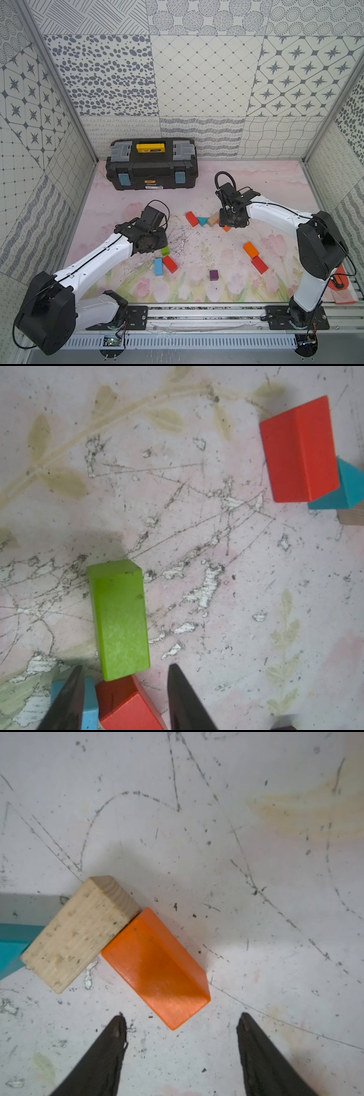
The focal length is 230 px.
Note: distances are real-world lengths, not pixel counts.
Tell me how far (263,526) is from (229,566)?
0.04 m

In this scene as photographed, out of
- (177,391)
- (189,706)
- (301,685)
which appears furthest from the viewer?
(301,685)

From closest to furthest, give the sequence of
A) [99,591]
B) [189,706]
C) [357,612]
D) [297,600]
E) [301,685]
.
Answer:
[189,706] < [99,591] < [297,600] < [301,685] < [357,612]

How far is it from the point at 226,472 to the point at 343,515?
126mm

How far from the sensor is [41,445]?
12.2cm

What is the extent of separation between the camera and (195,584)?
0.19 meters

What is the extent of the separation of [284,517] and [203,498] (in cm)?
8.0

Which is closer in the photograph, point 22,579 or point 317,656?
point 22,579

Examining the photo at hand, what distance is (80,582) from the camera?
0.14m

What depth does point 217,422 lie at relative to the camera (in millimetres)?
177

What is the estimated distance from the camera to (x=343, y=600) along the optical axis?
273 mm

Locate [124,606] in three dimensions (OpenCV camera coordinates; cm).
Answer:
(-3.3, 3.1, 13.0)

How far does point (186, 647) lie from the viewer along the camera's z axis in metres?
0.19

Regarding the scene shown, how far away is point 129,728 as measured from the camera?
142mm

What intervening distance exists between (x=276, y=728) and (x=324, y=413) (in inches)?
10.21

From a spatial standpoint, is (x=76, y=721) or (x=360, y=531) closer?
(x=76, y=721)

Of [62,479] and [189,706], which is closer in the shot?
[189,706]

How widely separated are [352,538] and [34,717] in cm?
30.7

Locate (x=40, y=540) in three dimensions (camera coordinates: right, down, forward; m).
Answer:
(-0.087, -0.005, 0.127)

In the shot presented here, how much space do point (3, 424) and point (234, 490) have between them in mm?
161

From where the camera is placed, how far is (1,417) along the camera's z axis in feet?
0.36

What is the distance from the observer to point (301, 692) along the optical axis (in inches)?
10.40

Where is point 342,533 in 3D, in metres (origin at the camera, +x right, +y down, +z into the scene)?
(0.143, -0.013, 0.257)
